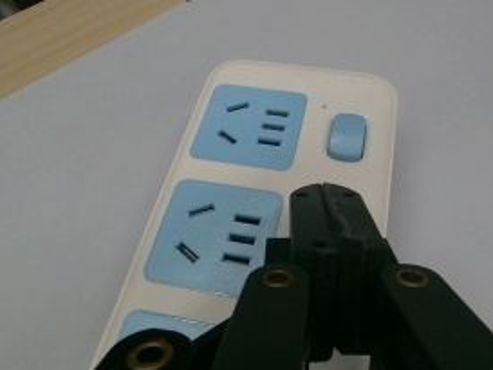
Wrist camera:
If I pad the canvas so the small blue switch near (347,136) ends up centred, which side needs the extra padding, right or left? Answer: right
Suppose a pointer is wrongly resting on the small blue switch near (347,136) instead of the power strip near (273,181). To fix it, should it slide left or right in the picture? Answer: left
